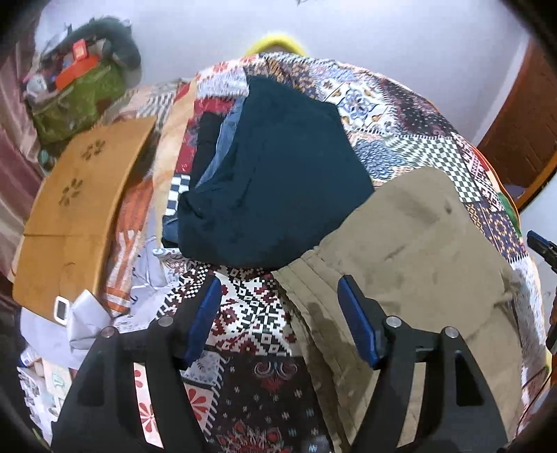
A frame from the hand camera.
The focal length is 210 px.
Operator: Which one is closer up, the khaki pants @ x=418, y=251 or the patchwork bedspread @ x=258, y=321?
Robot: It looks like the khaki pants is nearer.
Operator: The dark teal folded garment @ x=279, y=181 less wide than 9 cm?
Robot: no
